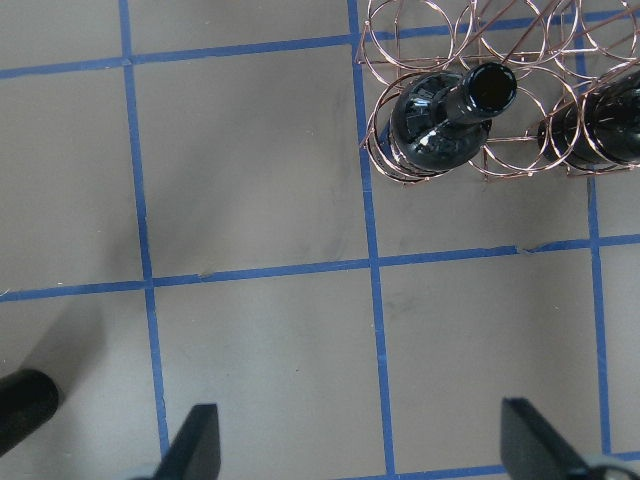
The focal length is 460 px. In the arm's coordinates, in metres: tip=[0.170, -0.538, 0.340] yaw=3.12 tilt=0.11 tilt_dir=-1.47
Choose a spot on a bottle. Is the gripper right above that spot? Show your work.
Bottle: pixel (436, 130)
Spot straight below the gripper: (339, 300)
Error right in the image ≈ 0.064 m
Error up in the image ≈ 0.134 m
Image right, in the arm's axes = (cos(yaw), sin(yaw)) = (cos(3.12), sin(3.12)) = (-1.000, 0.022)
Image up, in the arm's axes = (-sin(yaw), cos(yaw)) = (-0.022, -1.000)
Move = error right × image right + error up × image up = 0.064 × (-1.000, 0.022) + 0.134 × (-0.022, -1.000) = (-0.067, -0.133) m
Target = tip + move = (0.170, -0.538) + (-0.067, -0.133) = (0.103, -0.671) m
Length of the move = √((-0.067)² + (-0.133)²) = 0.149 m
Lined up (within 0.02 m)? 0.149 ≥ 0.02, so no
